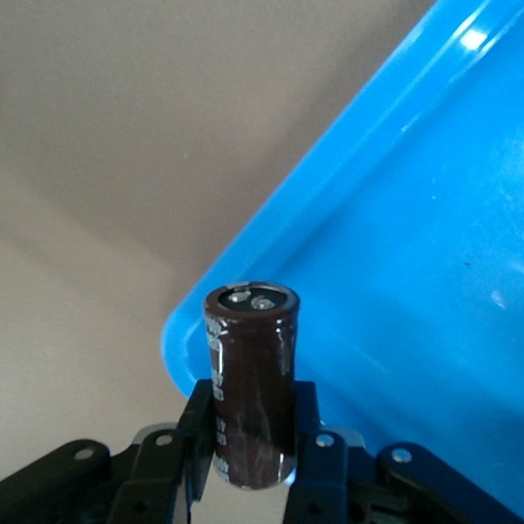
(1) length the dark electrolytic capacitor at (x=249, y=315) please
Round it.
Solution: About 7 cm.
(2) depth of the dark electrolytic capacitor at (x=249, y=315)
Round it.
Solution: About 13 cm.
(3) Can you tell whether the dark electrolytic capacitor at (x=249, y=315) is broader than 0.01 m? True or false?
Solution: True.
